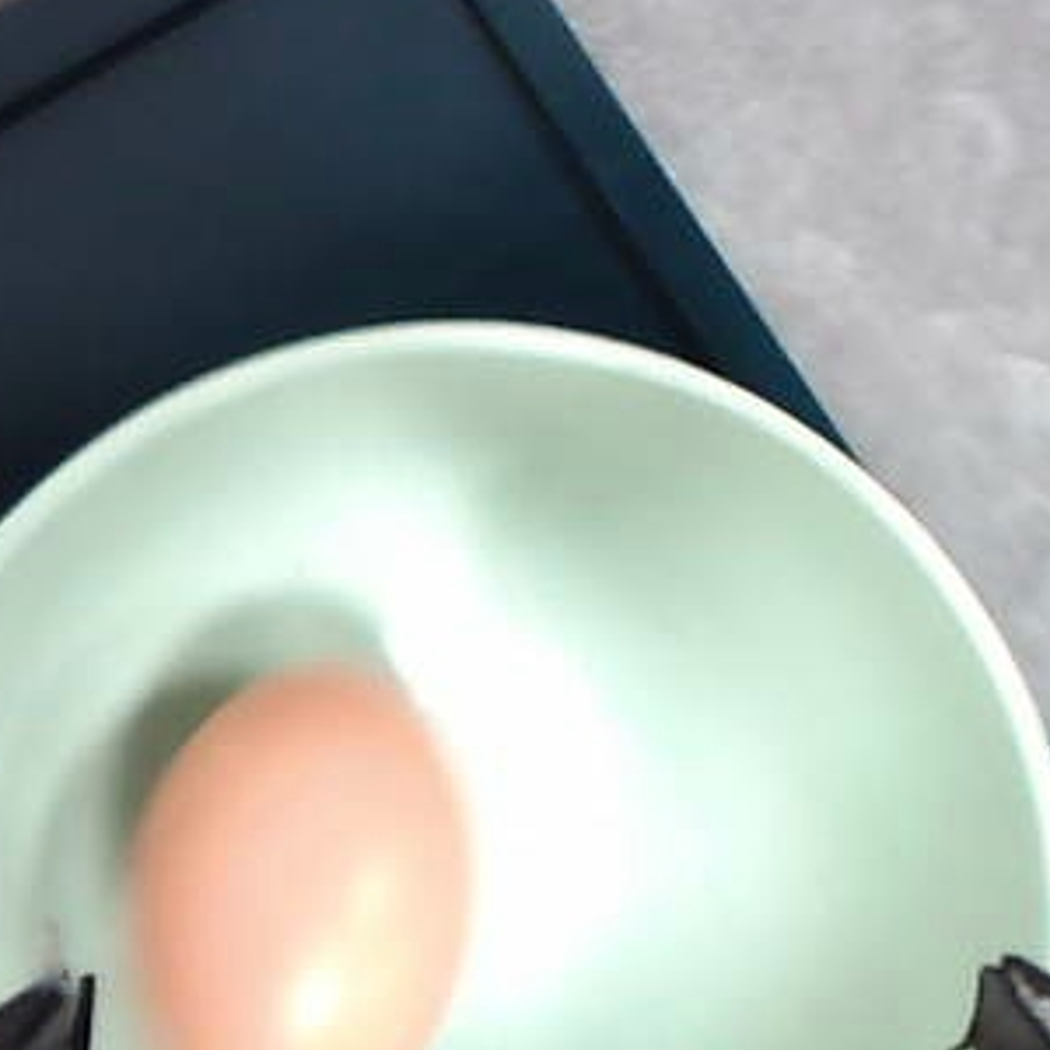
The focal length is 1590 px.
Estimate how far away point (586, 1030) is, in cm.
22.6
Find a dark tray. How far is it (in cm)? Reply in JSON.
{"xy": [309, 110], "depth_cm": 23.3}
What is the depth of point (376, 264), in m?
0.233
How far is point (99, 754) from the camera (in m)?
0.202
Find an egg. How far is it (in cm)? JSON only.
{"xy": [302, 834], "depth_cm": 20.3}
